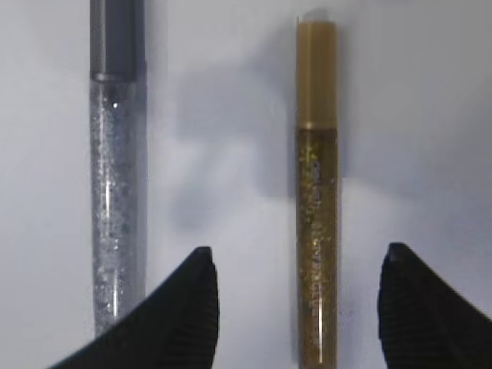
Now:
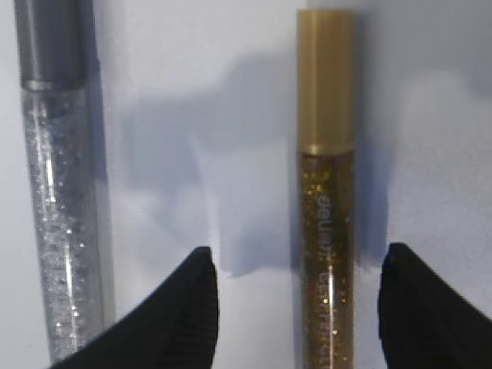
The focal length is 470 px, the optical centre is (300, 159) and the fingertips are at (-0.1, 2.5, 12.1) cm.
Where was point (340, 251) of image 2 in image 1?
[327, 205]
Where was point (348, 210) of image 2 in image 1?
[333, 173]
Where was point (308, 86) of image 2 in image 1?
[305, 79]
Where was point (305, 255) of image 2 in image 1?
[300, 206]
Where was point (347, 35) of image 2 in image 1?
[333, 41]
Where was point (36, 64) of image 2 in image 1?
[104, 60]
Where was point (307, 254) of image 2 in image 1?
[302, 208]
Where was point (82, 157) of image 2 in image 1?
[132, 135]
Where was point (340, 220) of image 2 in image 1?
[327, 181]
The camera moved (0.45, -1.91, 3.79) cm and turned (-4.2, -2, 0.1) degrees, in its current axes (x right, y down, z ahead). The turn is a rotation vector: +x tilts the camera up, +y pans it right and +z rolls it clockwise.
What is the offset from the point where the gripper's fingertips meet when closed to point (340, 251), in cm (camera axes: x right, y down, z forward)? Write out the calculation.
Match in image 1: (327, 205)
Lens distortion: small
Corrected for the turn = (327, 205) rotated by (4.2, 2, -0.1) degrees = (343, 170)
Shift in y = 170 - 251 = -81 px
Pixels from centre = 170 - 159 = 11 px
Depth = (focal length × move down - pixels from centre × move ahead) / shift = (470 × (-1.91) - 11 × 3.79) / (-81) = (-897.7 - 41.69) / (-81) = -939.39 / (-81) = 11.6 cm
Right of the camera = (x - centre x) × depth / focal length = (340 - 300) × 11.6 / 470 = 1.0 cm
Down from the camera = (y - centre y) × depth / focal length = (251 - 159) × 11.6 / 470 = 2.3 cm
Offset = (right, down, depth) - fingertips = (1.0, 2.3, 11.6) - (-0.1, 2.5, 12.1) = (1.1, -0.2, -0.5) cm
Between the fingers? yes
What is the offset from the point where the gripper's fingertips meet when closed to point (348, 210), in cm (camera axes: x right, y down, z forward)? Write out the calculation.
Match in image 1: (333, 173)
Lens distortion: small
Corrected for the turn = (333, 173) rotated by (4.2, 2, -0.1) degrees = (350, 138)
Shift in y = 138 - 210 = -72 px
Pixels from centre = 138 - 159 = -21 px
Depth = (focal length × move down - pixels from centre × move ahead) / shift = (470 × (-1.91) - (-21) × 3.79) / (-72) = (-897.7 - (-79.59)) / (-72) = -818.11 / (-72) = 11.4 cm
Right of the camera = (x - centre x) × depth / focal length = (348 - 300) × 11.4 / 470 = 1.2 cm
Down from the camera = (y - centre y) × depth / focal length = (210 - 159) × 11.4 / 470 = 1.2 cm
Offset = (right, down, depth) - fingertips = (1.2, 1.2, 11.4) - (-0.1, 2.5, 12.1) = (1.3, -1.3, -0.7) cm
Between the fingers? maybe
